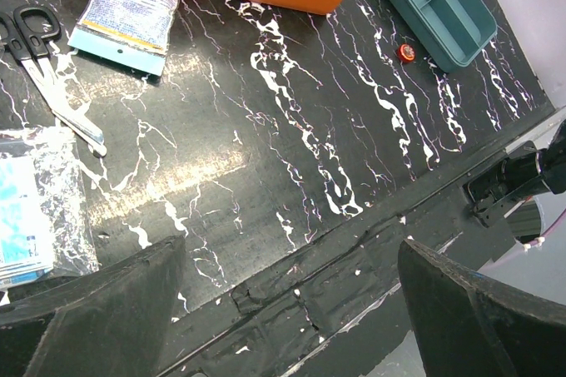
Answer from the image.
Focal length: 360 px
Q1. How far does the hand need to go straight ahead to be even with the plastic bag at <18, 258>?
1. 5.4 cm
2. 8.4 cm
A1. 1

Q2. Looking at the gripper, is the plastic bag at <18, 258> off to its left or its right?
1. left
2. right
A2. 1

